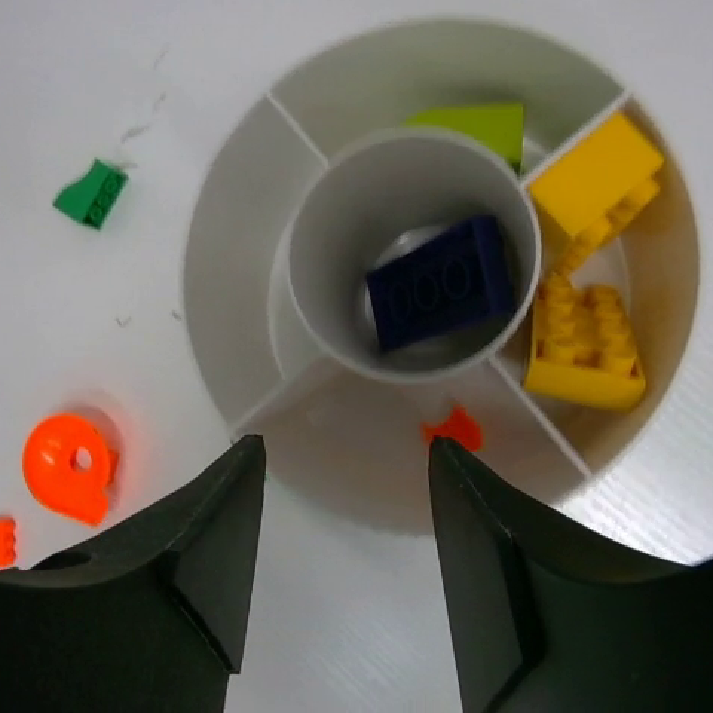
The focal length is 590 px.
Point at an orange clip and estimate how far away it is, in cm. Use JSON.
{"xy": [70, 461], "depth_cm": 28.7}
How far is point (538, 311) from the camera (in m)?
0.19
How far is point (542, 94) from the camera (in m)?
0.18
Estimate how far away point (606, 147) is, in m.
0.16
